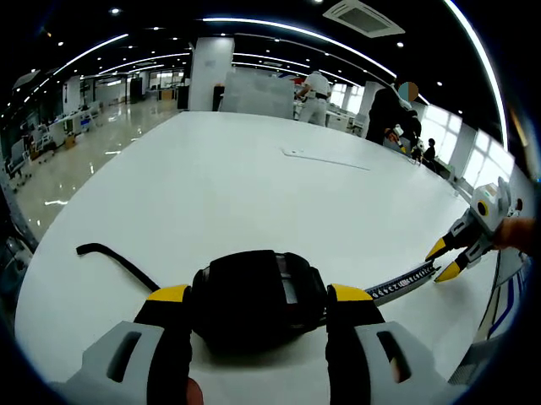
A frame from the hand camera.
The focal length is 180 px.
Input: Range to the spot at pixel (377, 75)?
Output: 355.4 centimetres.
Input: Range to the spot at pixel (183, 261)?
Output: 16.5 centimetres.
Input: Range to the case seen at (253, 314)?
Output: 7.2 centimetres.
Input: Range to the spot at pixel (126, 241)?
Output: 16.2 centimetres.
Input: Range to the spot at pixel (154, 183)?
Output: 26.2 centimetres.
